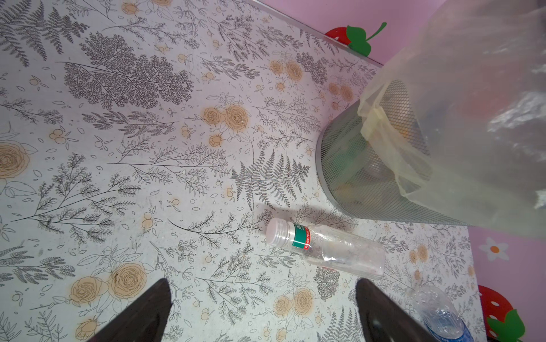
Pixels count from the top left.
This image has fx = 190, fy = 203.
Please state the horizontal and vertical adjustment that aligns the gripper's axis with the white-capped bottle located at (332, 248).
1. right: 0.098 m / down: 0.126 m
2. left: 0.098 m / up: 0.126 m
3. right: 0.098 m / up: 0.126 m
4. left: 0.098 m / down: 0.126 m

1.

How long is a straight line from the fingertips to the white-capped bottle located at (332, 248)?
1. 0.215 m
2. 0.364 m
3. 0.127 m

1.

